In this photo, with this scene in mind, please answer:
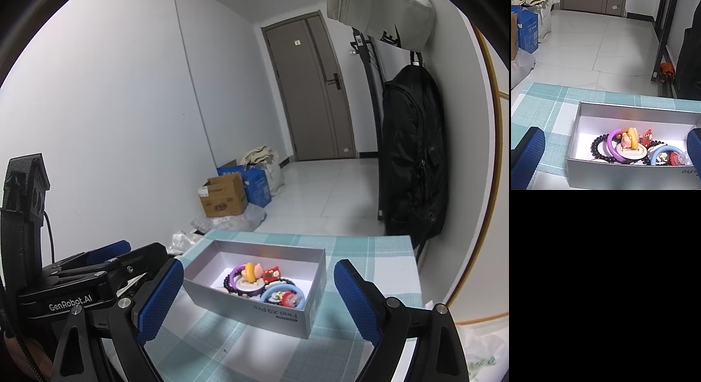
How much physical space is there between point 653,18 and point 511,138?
2435 mm

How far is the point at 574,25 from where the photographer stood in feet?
6.279

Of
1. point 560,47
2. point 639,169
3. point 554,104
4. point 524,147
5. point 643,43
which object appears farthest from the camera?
point 643,43

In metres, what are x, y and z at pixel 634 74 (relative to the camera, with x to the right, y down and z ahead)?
(0.187, -0.132, 1.286)

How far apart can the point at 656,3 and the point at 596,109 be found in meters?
2.360

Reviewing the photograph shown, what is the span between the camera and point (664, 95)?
3.560ft

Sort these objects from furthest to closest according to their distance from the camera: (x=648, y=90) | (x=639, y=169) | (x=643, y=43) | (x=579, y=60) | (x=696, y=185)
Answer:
(x=643, y=43) > (x=579, y=60) > (x=648, y=90) > (x=696, y=185) > (x=639, y=169)

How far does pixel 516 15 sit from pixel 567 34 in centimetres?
73.2

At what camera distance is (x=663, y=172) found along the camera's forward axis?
0.198 meters

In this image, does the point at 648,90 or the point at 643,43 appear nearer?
the point at 648,90

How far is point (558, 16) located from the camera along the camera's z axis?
2135 millimetres

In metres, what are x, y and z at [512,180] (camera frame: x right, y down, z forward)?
(-0.038, 0.035, 0.069)

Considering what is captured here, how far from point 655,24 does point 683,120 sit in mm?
2177

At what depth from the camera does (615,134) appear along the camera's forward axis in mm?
271

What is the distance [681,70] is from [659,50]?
49.5 cm

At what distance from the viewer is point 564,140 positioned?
0.283 m

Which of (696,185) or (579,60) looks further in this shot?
(579,60)

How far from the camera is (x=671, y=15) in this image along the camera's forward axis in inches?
37.34

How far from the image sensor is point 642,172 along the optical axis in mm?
197

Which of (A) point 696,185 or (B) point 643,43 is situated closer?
(A) point 696,185

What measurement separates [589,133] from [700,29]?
0.464 metres

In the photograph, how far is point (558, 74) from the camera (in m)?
1.182

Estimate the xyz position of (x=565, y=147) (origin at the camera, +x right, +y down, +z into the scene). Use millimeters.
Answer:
(-58, 75, 274)
